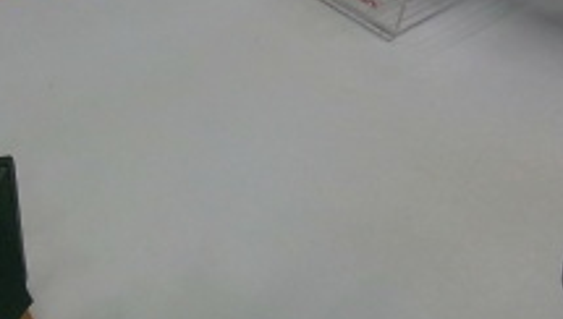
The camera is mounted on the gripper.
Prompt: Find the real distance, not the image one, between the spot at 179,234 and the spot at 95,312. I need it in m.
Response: 0.053 metres

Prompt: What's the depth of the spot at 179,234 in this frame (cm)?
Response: 26.8 centimetres

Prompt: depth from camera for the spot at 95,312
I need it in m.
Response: 0.234 metres

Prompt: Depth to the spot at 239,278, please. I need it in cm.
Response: 25.4 centimetres

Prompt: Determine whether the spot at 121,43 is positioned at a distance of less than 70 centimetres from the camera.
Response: Yes

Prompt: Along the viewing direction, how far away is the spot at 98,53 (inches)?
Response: 14.0 inches

